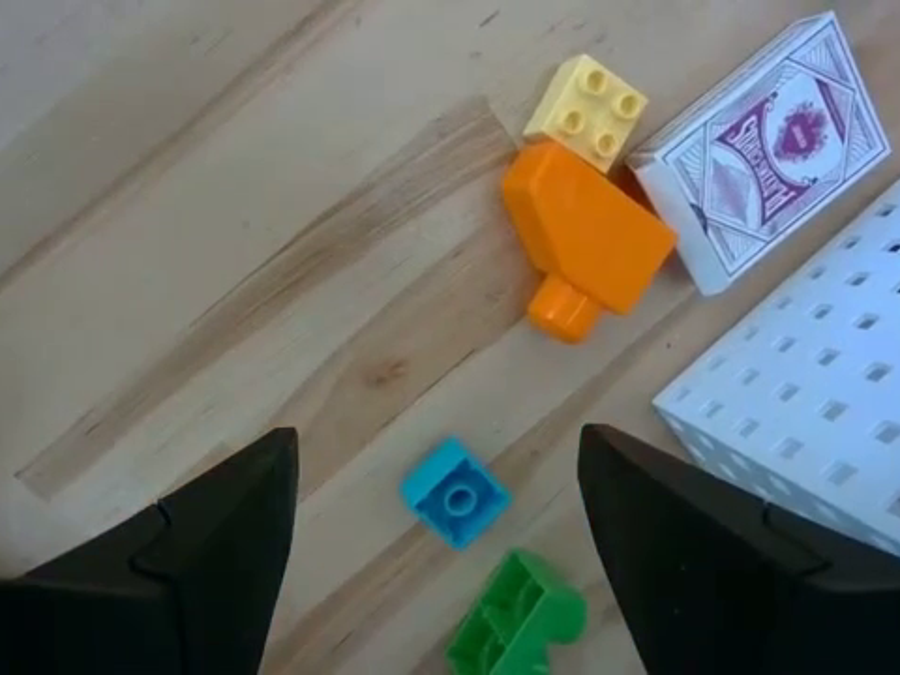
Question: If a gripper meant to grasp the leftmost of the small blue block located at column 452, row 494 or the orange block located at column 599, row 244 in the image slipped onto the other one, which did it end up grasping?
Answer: the orange block

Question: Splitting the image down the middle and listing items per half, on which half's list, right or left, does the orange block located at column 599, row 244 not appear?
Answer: left

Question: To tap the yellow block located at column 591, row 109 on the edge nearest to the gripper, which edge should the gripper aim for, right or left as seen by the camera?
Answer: left

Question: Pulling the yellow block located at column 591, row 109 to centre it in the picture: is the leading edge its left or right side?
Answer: left

